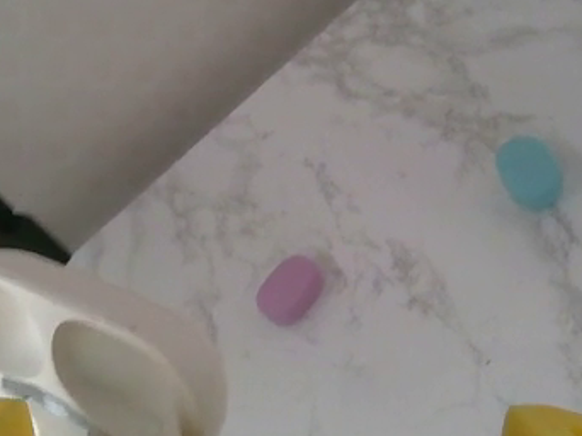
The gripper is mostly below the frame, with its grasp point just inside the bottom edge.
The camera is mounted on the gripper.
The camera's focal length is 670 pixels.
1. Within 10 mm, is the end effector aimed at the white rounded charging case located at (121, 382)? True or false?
False.
